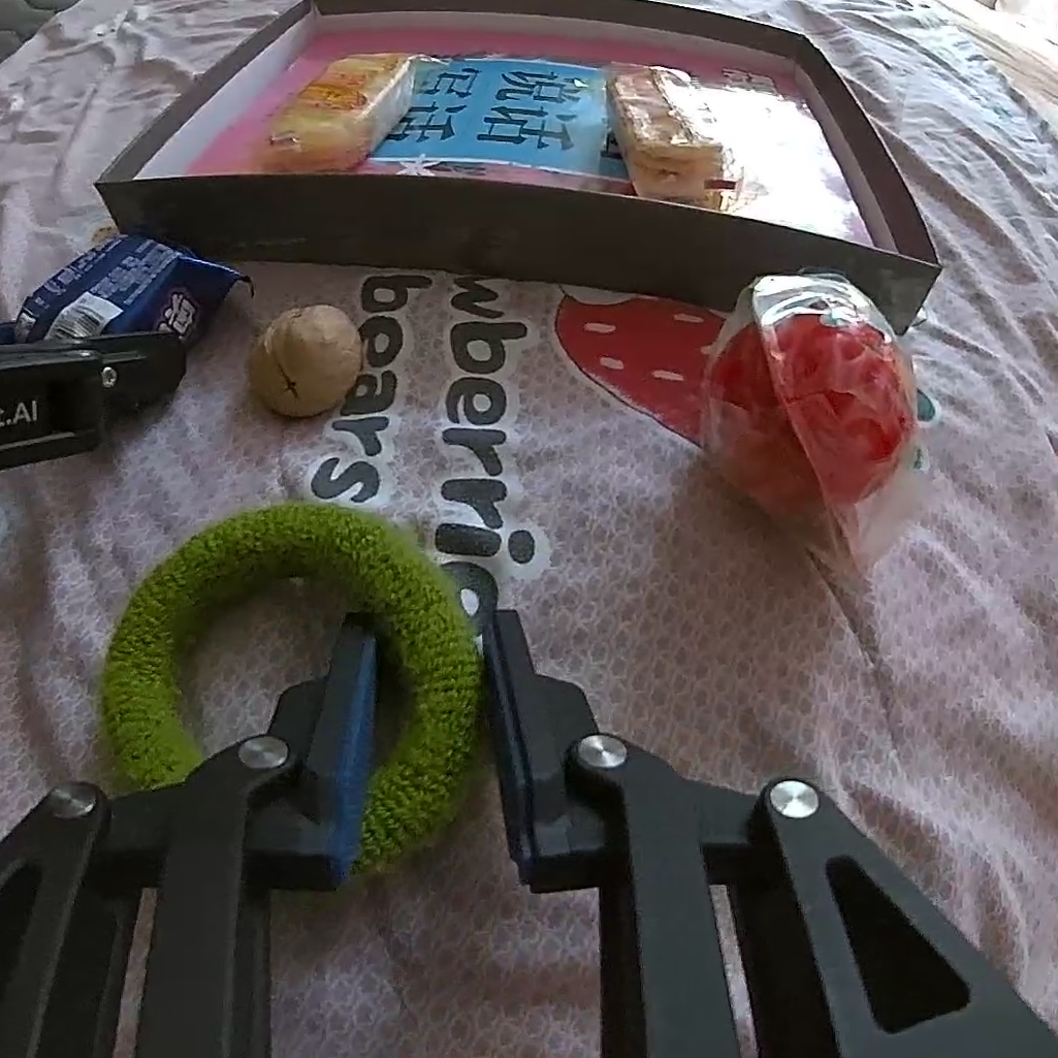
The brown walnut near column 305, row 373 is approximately 3 centimetres in width.
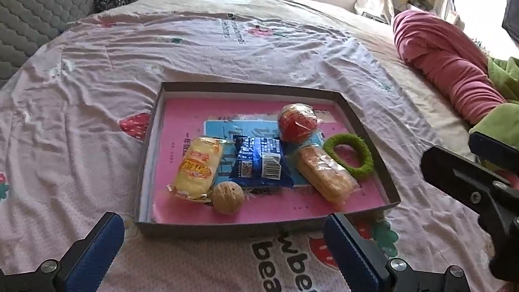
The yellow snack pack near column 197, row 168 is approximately 4 centimetres in width.
